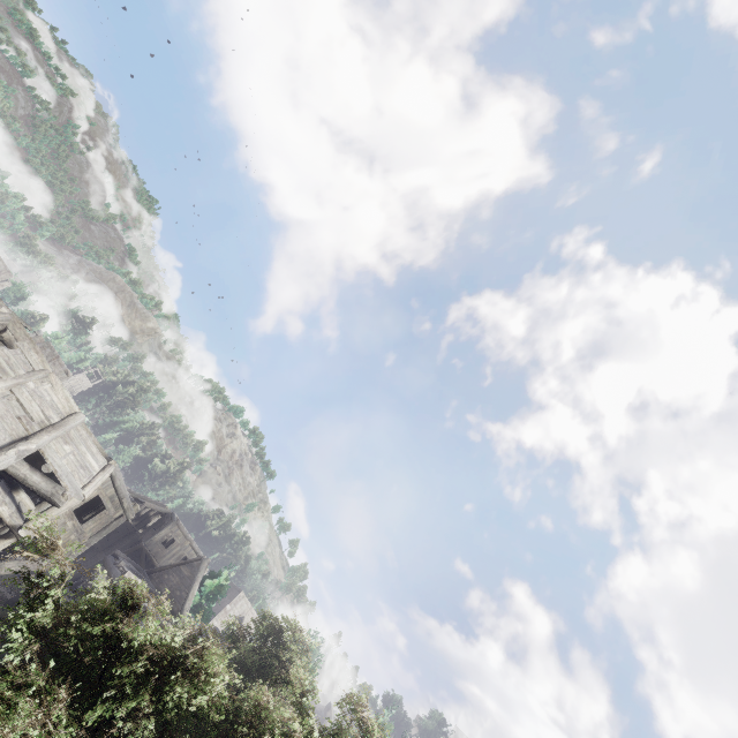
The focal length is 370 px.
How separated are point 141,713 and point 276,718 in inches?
101

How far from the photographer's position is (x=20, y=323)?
14.4m

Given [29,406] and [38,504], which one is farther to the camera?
[38,504]

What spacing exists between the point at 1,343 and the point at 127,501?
369 inches

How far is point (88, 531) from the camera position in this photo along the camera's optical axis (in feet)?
49.9

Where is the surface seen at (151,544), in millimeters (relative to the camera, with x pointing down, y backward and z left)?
(14893, -31250, 18408)

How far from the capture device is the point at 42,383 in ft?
46.7

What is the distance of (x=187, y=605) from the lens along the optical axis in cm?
2041

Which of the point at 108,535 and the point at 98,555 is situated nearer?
the point at 98,555

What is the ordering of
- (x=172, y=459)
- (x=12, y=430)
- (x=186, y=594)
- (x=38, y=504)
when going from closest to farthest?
(x=12, y=430)
(x=38, y=504)
(x=186, y=594)
(x=172, y=459)

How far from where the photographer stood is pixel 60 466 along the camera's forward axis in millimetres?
13016

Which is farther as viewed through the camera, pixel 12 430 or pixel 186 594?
pixel 186 594

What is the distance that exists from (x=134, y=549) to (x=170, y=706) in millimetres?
29384

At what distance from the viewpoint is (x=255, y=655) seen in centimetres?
1432

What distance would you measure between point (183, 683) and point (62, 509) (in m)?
9.63

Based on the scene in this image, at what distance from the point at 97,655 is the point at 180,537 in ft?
97.8

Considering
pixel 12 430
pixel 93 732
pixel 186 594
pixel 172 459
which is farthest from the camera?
pixel 172 459

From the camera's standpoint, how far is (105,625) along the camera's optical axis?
281 inches

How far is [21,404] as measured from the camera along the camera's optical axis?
12.7 meters

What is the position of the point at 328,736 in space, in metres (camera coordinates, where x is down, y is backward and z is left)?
(9.11, -9.15, 1.01)

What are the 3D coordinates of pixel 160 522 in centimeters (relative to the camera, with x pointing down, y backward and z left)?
(1395, -3344, 1886)

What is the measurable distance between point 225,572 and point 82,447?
28.9 m

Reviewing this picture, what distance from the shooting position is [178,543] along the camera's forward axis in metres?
32.6
